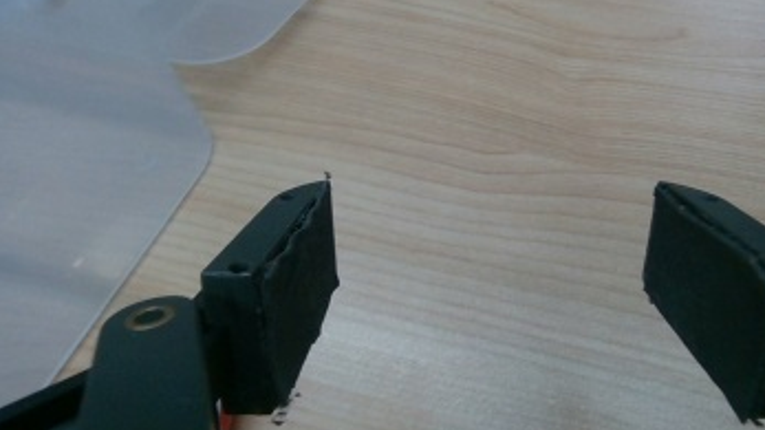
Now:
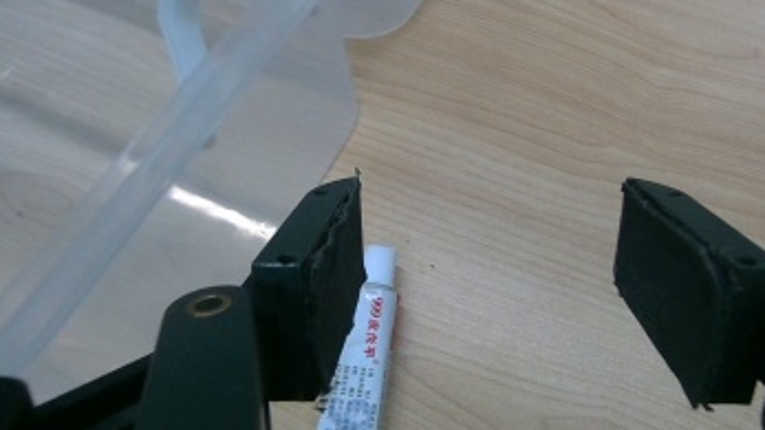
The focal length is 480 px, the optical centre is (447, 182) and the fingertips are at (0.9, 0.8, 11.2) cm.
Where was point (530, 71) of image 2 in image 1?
[421, 81]
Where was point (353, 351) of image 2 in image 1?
out of view
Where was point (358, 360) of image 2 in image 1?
out of view
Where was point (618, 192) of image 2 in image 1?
[535, 206]
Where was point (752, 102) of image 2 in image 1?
[685, 83]
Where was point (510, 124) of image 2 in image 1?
[398, 142]
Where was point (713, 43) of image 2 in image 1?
[631, 27]
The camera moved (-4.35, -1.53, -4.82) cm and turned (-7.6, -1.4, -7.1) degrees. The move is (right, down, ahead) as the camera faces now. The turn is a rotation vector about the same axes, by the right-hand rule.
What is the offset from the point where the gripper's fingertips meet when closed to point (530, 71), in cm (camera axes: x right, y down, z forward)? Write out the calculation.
Match in image 1: (421, 81)
Lens distortion: small
Without the rotation = (421, 81) rotated by (7.6, 1.4, 7.1) degrees = (449, 11)
Disparity in x = 449 - 530 = -81 px
Pixels from centre = 449 - 447 = 2 px
Depth = (focal length × move right - pixels from centre × move ahead) / disparity = (480 × (-4.35) - 2 × (-4.82)) / (-81) = (-2088 - (-9.64)) / (-81) = -2078.36 / (-81) = 25.7 cm
Right of the camera = (x - centre x) × depth / focal length = (530 - 447) × 25.7 / 480 = 4.4 cm
Down from the camera = (y - centre y) × depth / focal length = (71 - 182) × 25.7 / 480 = -5.9 cm
Offset = (right, down, depth) - fingertips = (4.4, -5.9, 25.7) - (0.9, 0.8, 11.2) = (3.5, -6.7, 14.5) cm
Is that point where the fingertips would close? no
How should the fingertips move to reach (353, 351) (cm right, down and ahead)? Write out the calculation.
Match in image 1: out of view, so can't triangulate
Depth by eye ≈ 17.7 cm
Right of the camera = (x - centre x) × depth / focal length = (353 - 447) × 17.7 / 480 = -3.5 cm
Down from the camera = (y - centre y) × depth / focal length = (351 - 182) × 17.7 / 480 = 6.2 cm
Offset = (right, down, depth) - fingertips = (-3.5, 6.2, 17.7) - (0.9, 0.8, 11.2) = (-4.4, 5.4, 6.5) cm
Is that point where the fingertips would close? no
